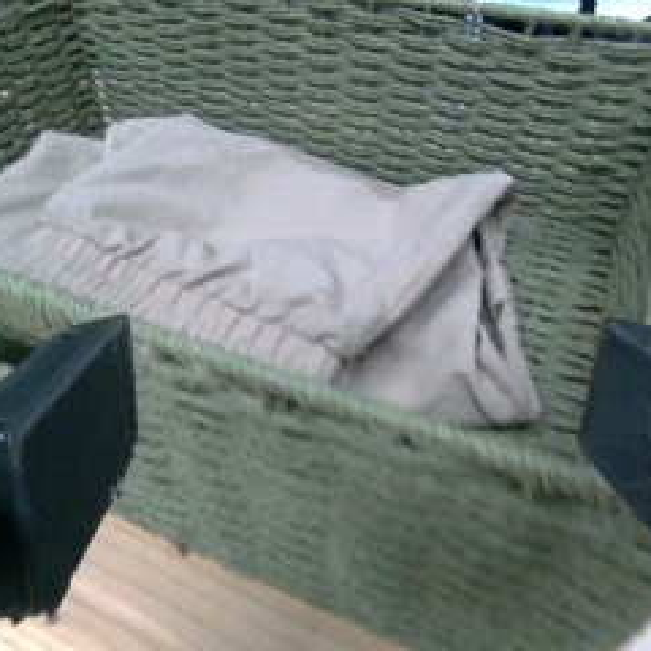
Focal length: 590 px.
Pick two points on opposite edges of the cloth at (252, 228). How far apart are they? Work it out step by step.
Real size ~ 27.6 cm
Opposite edges: (23, 158), (513, 308)
Apparent size = sqrt((513 - 23)**2 + (308 - 158)**2) = 512 px
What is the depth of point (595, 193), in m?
0.327
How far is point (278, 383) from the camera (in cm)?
13.1
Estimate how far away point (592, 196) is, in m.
0.328
